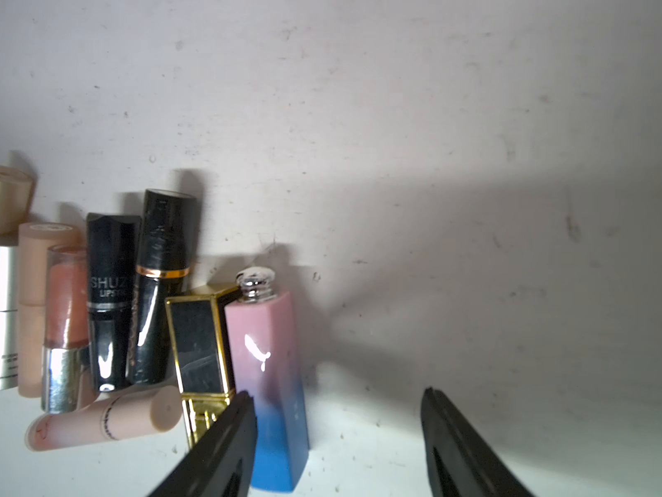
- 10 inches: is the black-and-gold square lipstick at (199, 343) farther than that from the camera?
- No.
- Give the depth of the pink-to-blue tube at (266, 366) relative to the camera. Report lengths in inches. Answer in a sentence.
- It's roughly 4.2 inches from the lens.
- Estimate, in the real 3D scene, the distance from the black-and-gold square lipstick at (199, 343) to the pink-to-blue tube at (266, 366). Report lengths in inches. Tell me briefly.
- Best guess: 1.1 inches.
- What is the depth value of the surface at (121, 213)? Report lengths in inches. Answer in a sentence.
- The depth is 5.5 inches.
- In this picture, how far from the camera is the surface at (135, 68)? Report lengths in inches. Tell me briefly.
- Approximately 5.1 inches.
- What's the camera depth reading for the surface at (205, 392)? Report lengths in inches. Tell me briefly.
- Estimated at 4.4 inches.
